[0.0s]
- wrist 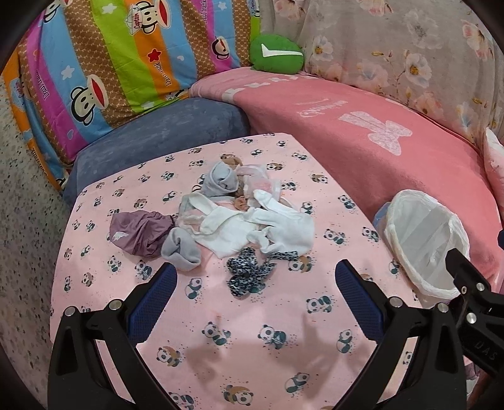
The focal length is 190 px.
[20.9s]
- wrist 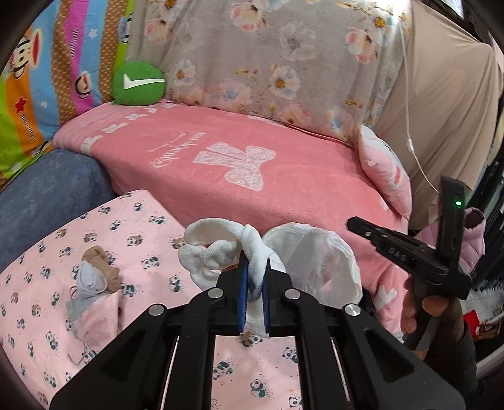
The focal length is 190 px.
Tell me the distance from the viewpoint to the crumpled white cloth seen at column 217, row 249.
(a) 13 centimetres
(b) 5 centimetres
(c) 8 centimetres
a
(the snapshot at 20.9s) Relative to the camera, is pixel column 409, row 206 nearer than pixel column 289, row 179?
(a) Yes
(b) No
b
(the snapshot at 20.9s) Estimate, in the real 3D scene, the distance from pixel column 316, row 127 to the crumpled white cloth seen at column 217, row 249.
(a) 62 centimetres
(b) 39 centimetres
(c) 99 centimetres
c
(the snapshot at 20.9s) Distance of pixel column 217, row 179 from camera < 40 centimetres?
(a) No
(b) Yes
a
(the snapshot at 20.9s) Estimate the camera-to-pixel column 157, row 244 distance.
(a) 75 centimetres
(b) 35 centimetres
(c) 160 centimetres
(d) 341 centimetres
b
